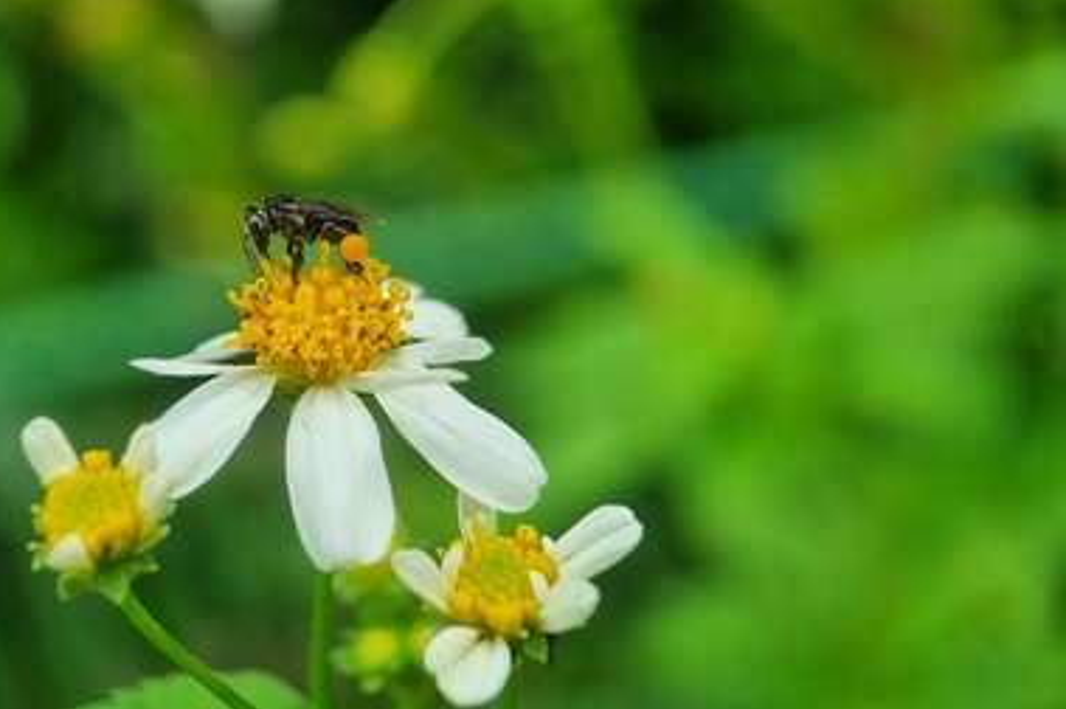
<question>For this image, is the white petal at <338, 479> less than 8 cm away from the camera?</question>
<answer>No</answer>
<question>For this image, is pixel <420, 412> less than 30 cm away from the camera?</question>
<answer>Yes</answer>
<question>For this image, is the white daisy flower at <330, 406> less than 5.7 cm away from the camera?</question>
<answer>No</answer>
<question>For this image, is pixel <369, 493> less than 6 cm away from the camera?</question>
<answer>No</answer>
<question>For this image, is pixel <358, 336> less than 20 cm away from the camera?</question>
<answer>Yes</answer>
<question>For this image, is the black bee at <299, 226> less than 30 cm away from the camera?</question>
<answer>Yes</answer>
<question>Depth to the flower stem at <209, 676>, please. In centimetres, please.</question>
<answer>The photo places the flower stem at <209, 676> at a depth of 12.0 cm.</answer>
<question>What is the Euclidean distance between the white daisy flower at <330, 406> and the white petal at <338, 479> in centimetres?</question>
<answer>The real-world distance between the white daisy flower at <330, 406> and the white petal at <338, 479> is approximately 0.9 cm.</answer>
